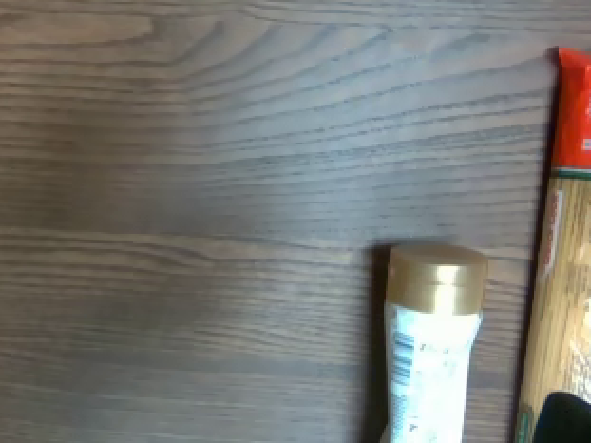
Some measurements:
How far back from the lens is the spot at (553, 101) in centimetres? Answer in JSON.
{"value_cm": 38}
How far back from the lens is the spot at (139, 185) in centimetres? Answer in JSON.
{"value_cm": 35}
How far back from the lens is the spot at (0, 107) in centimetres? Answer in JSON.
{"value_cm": 34}
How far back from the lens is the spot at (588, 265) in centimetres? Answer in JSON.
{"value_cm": 35}
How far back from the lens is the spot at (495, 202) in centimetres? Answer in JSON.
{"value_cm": 38}
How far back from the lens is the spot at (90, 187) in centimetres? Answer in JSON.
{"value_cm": 35}
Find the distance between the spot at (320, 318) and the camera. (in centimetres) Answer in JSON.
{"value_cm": 37}
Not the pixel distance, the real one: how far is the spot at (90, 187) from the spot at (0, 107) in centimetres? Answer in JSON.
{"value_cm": 7}
